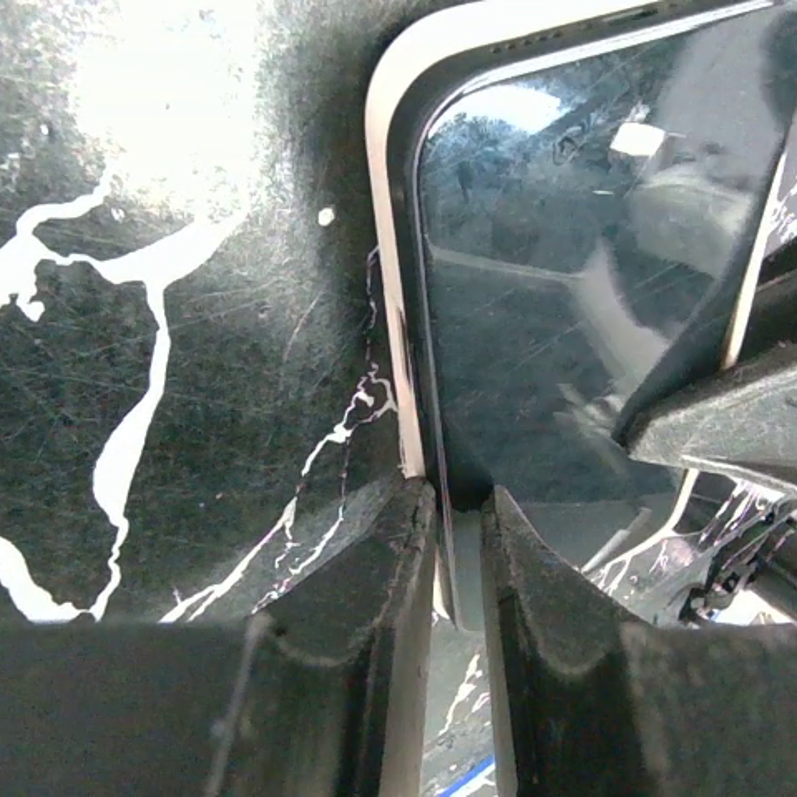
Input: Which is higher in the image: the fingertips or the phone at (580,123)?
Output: the phone at (580,123)
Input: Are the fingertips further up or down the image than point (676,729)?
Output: up
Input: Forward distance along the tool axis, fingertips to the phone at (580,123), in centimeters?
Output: 2.0 cm
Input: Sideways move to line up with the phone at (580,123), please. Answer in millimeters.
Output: right 19 mm
